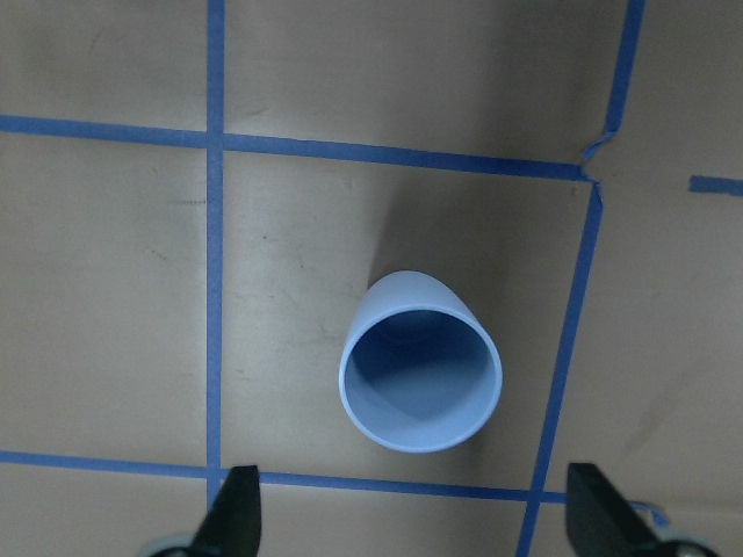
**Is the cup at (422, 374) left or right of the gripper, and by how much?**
Right 0.7 inches.

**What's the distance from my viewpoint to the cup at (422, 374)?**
13.1 inches.

